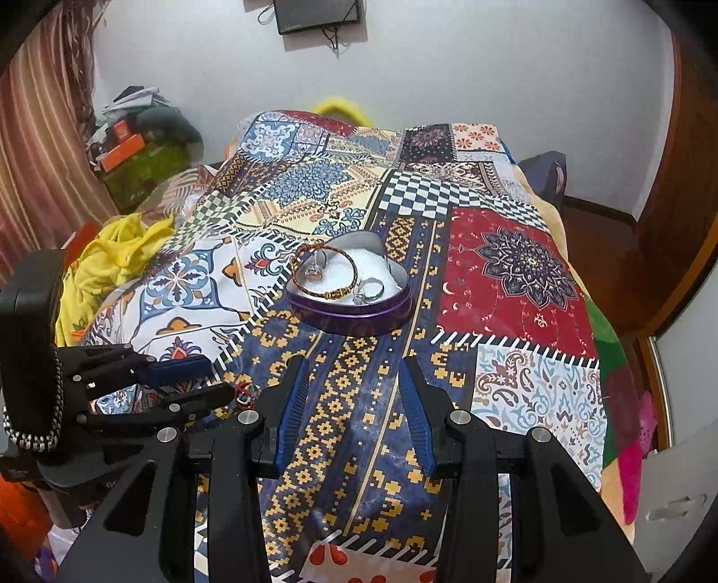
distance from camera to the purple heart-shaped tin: 7.9 inches
